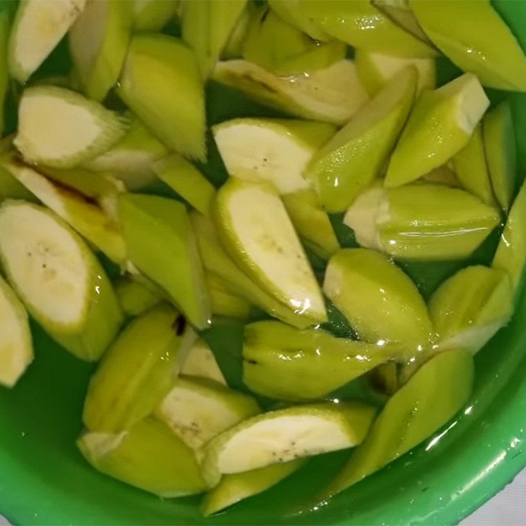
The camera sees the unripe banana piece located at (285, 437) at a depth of 17.3 inches.
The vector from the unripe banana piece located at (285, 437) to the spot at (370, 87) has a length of 5.8 inches.
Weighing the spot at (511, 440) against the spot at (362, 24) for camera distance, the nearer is the spot at (511, 440).
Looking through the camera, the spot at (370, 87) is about 18.8 inches away.
